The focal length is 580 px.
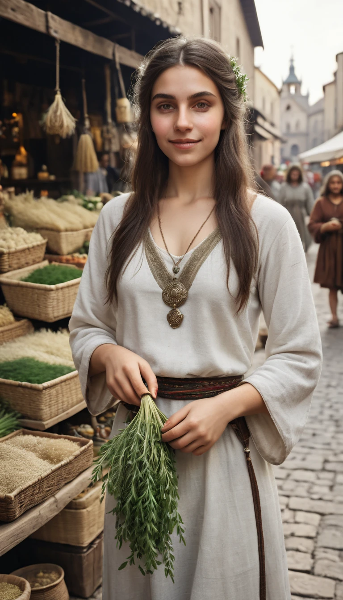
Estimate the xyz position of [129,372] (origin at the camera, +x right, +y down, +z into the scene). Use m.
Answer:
(-0.11, 0.19, 1.56)

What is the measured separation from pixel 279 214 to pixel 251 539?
92cm

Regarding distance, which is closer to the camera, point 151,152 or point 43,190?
point 151,152

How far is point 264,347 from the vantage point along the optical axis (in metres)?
7.91

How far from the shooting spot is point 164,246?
1712mm

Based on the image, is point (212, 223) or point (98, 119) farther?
point (98, 119)

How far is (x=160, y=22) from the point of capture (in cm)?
670

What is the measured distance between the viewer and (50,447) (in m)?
3.14

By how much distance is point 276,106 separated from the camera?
35031 mm

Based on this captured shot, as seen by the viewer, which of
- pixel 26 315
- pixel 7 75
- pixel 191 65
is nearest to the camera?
pixel 191 65

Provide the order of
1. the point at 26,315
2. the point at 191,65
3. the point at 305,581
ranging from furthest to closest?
the point at 26,315 → the point at 305,581 → the point at 191,65

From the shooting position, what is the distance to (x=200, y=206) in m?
1.74

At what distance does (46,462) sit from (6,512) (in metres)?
0.42

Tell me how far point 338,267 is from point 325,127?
4099 centimetres

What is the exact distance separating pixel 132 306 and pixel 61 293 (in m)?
2.52

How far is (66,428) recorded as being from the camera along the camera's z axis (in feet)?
12.9

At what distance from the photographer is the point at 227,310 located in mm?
1598

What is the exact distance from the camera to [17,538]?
255 cm

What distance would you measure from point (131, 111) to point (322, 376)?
3.95 metres

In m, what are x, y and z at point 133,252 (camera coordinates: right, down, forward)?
(-0.11, -0.14, 1.71)

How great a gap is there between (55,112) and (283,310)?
4.56m

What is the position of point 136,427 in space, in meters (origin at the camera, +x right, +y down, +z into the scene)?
(-0.09, 0.33, 1.51)
